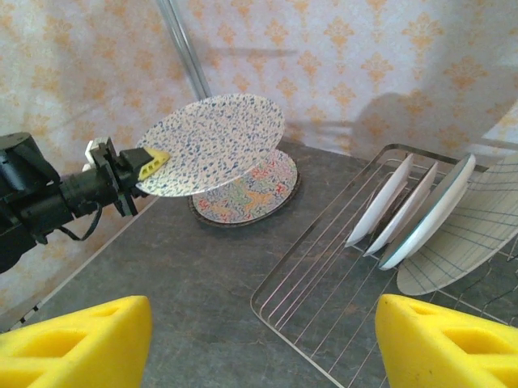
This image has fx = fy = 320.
<question>How far does the smaller pale plate located at 414,200 sit to either side of the jaws?</question>
<answer>Right by 19.9 cm</answer>
<question>What's the along-axis gap between the gripper tips and the smaller pale plate located at 414,200?</question>
<answer>29.6 cm</answer>
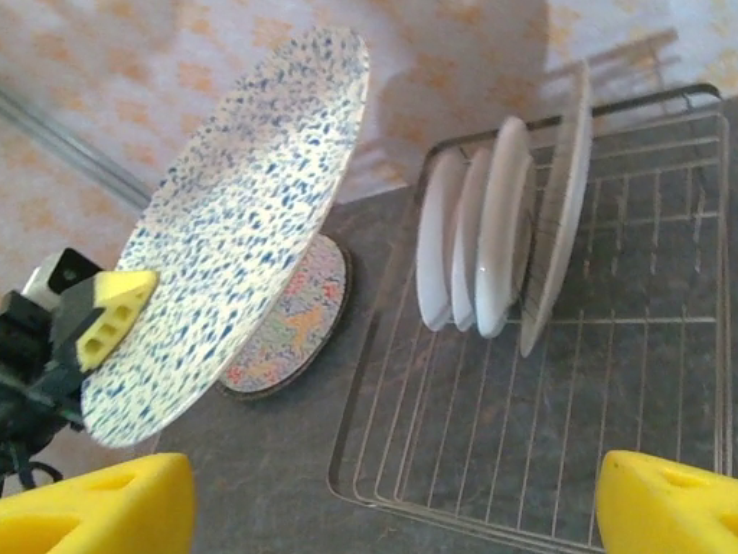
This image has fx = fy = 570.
<question>How far does the speckled plate located at 235,214 sit to either side of the jaws?</question>
<answer>Left by 8.5 cm</answer>
<question>What's the along-axis gap between the gripper tips and the smaller pale plate located at 466,238?</question>
<answer>37.4 cm</answer>
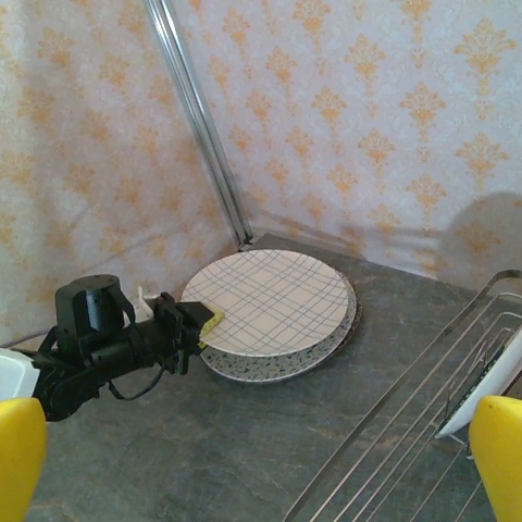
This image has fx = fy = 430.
<question>How far does the plate located at 499,372 sit to either side of the jaws?</question>
<answer>Right by 20.2 cm</answer>
<question>What's the along-axis gap between the gripper tips and the plate located at 499,372?</question>
<answer>20.6 cm</answer>
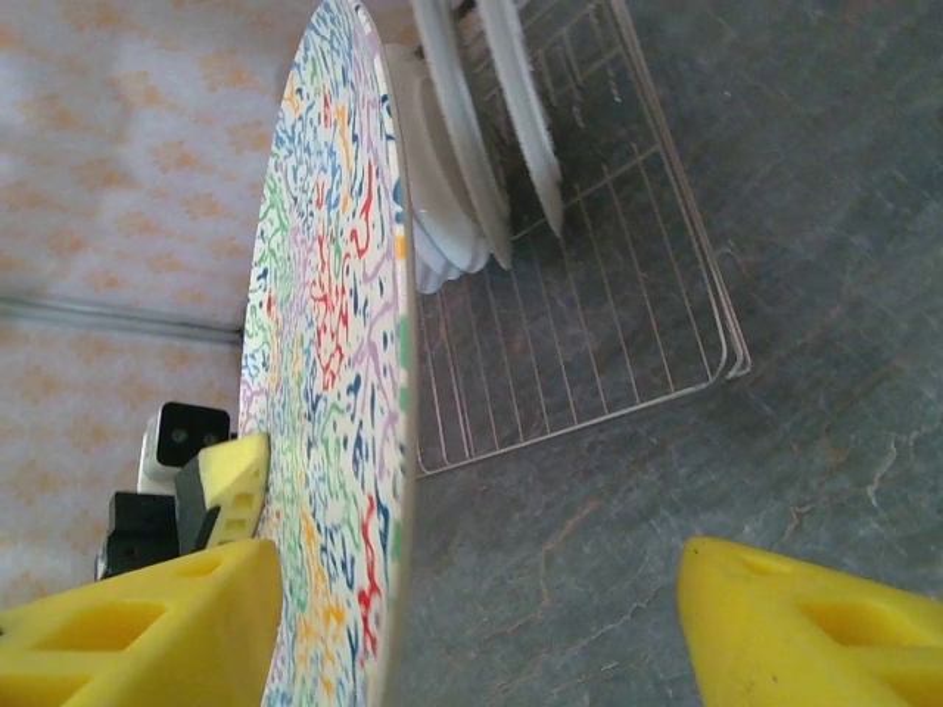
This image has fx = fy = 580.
<question>How far does the dish rack located at 610,323 sit to either side of the jaws?</question>
<answer>Right by 11.5 cm</answer>
<question>What's the along-axis gap between the gripper tips and the dish rack located at 610,323?</question>
<answer>39.0 cm</answer>
